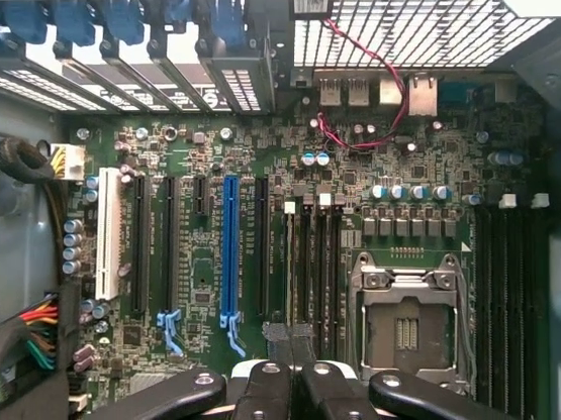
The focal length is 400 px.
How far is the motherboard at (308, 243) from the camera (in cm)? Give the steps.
Real size: about 27.6 cm
Edge pixels: (72, 246), (482, 241)
Apparent size = sqrt((482 - 72)^2 + (246 - 241)^2) = 410 px
Depth = focal length * real size / apparent size = 400 * 27.6 / 410 = 26.9 cm
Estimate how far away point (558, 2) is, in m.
0.13
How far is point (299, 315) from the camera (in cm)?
26.3
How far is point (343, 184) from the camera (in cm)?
26.8
